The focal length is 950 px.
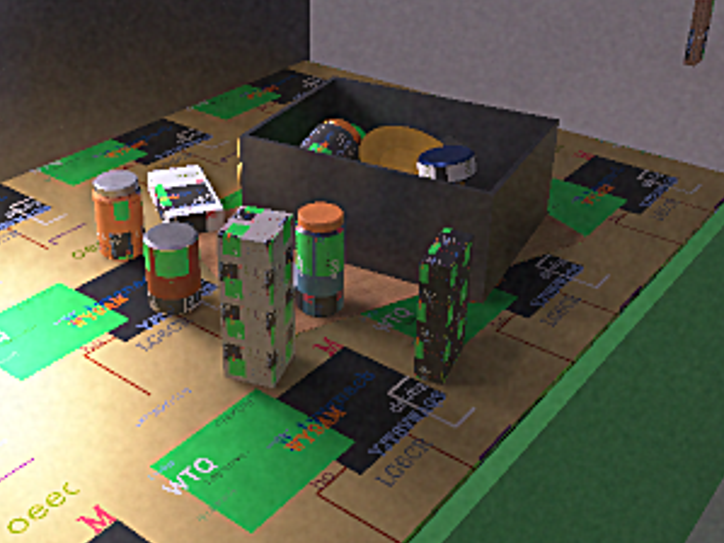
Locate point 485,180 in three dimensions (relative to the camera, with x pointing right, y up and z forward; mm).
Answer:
(205, 152, 1588)

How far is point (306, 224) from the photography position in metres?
1.231

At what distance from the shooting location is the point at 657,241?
4.969ft

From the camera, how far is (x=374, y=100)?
1.612 meters

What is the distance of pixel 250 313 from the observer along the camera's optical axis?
3.688ft

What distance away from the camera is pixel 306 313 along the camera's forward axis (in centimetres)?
130.2

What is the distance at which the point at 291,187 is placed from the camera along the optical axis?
1406 millimetres

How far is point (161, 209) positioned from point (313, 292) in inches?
14.69

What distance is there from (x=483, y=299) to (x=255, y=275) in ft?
1.265

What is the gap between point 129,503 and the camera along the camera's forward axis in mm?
1004

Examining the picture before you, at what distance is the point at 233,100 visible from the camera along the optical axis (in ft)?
6.510

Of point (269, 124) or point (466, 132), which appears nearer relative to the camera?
point (269, 124)

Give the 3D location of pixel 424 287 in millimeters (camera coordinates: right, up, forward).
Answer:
(74, -18, 1128)

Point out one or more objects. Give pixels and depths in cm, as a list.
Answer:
- can (173, 267): 125.6 cm
- box (257, 294): 110.6 cm
- jar (320, 260): 125.0 cm

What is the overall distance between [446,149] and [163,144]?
2.033 ft

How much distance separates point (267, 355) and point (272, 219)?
0.544ft
